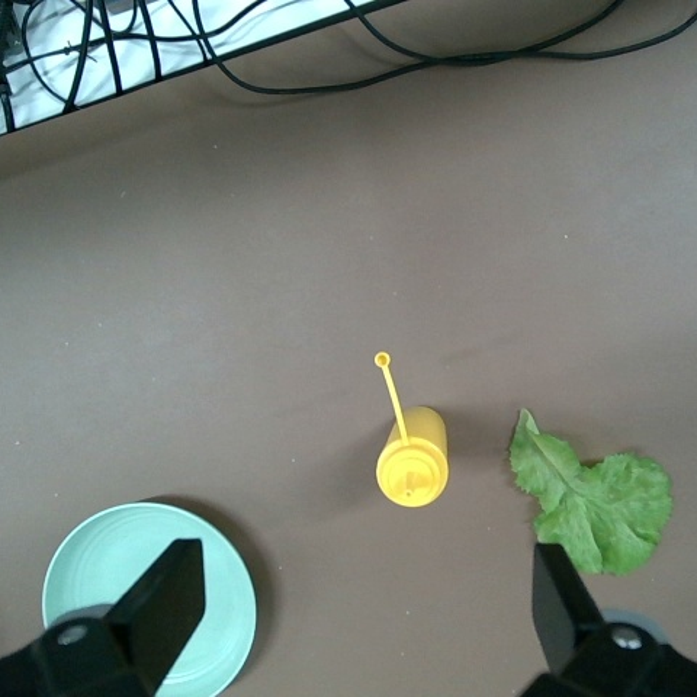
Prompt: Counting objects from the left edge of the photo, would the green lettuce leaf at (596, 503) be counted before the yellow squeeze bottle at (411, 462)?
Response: no

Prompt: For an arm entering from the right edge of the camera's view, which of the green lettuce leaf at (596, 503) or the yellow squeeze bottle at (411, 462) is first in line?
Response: the green lettuce leaf

